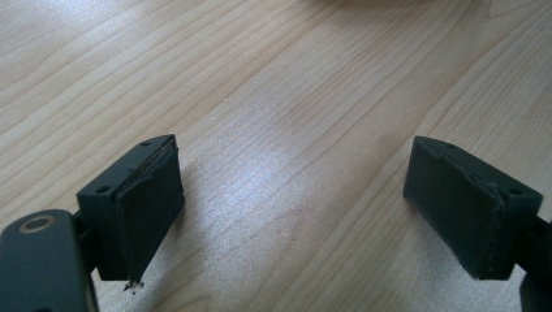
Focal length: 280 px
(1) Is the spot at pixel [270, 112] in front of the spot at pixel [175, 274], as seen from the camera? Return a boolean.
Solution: false
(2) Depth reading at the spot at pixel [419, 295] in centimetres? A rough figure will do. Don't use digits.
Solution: nine centimetres
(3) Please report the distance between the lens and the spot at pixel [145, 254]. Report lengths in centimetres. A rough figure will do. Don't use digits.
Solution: seven centimetres
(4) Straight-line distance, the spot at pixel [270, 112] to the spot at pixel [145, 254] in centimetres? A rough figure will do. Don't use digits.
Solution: seven centimetres
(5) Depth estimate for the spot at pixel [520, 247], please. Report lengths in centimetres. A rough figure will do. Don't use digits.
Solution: six centimetres
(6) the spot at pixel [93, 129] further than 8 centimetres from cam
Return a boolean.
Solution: true
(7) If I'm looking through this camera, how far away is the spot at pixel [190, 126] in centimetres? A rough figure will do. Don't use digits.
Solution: eleven centimetres
